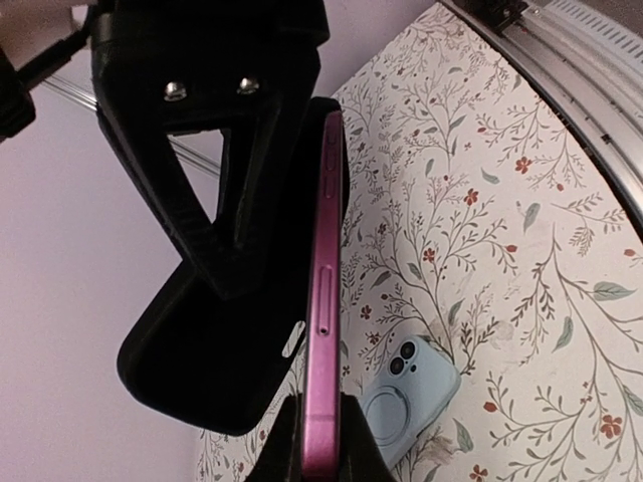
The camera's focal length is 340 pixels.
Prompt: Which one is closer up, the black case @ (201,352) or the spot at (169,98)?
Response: The spot at (169,98), it seems.

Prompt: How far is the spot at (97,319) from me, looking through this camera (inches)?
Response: The spot at (97,319) sits about 22.1 inches away.

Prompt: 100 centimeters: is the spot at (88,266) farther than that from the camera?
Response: No

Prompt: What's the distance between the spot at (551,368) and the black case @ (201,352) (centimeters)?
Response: roughly 22.9 centimeters

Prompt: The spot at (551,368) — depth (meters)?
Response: Close to 0.193 meters.

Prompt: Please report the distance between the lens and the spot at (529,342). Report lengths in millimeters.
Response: 215 millimeters or so.

